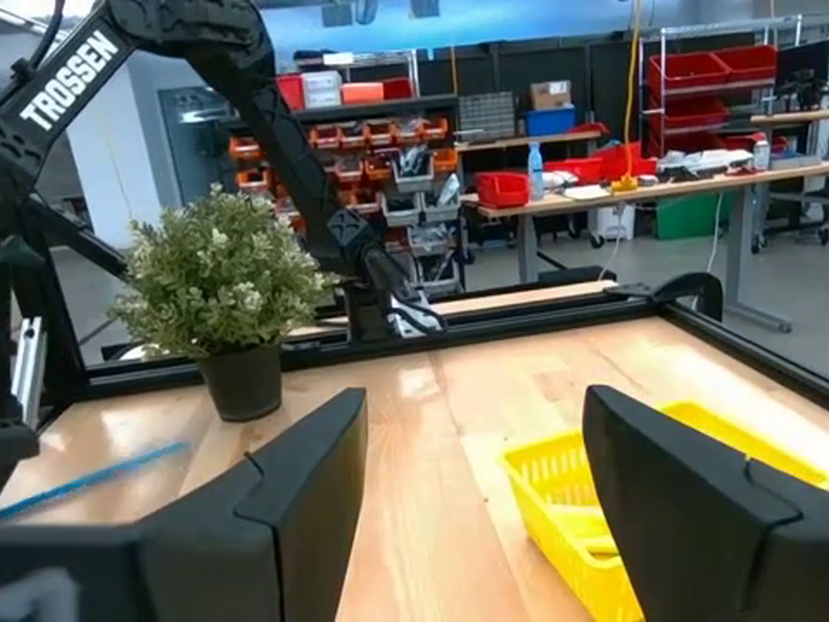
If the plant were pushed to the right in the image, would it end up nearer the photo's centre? yes
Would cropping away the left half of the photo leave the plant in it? no
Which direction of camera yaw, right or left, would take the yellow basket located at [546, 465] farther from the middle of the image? left
